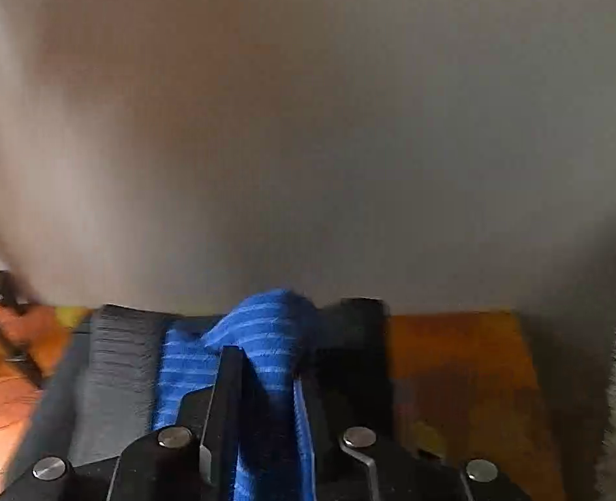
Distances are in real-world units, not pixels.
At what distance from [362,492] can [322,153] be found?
0.192 m

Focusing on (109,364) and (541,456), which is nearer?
(109,364)

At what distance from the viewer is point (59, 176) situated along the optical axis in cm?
23.1

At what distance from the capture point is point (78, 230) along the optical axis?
26.6 centimetres

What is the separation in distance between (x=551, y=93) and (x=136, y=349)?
0.249 meters

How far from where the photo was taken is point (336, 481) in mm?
66

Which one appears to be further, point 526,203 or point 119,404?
point 526,203

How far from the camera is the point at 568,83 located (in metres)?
0.186

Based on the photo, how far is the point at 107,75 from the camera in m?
0.185

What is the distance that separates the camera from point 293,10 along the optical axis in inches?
6.64

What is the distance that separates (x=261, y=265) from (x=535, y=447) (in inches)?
11.02

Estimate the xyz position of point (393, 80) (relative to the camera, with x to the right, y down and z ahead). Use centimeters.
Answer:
(4.7, -8.8, 19.5)

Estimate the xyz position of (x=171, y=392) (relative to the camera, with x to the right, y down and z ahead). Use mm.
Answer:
(-43, 46, 119)

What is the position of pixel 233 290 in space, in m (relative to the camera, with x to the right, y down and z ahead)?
(-0.058, 0.031, 0.310)

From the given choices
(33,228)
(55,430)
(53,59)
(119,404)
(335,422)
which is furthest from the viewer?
(33,228)

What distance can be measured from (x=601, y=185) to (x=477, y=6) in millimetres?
166

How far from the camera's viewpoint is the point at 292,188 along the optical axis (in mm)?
244

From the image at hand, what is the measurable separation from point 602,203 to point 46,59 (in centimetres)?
38.5

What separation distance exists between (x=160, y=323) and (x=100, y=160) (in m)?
0.141

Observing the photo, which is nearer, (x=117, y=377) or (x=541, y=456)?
(x=117, y=377)

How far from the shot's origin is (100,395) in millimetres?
115

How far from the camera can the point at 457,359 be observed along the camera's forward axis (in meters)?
0.339

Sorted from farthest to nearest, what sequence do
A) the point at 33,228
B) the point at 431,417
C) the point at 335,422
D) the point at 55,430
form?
the point at 431,417
the point at 33,228
the point at 55,430
the point at 335,422
